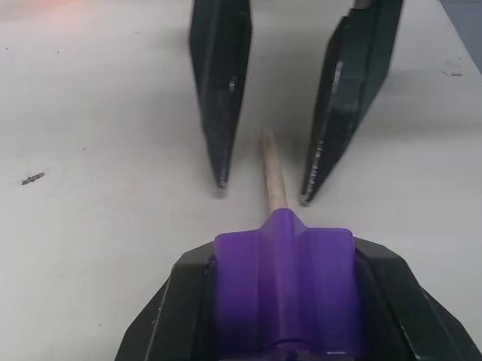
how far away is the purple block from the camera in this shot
7 centimetres.
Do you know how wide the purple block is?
3 centimetres.
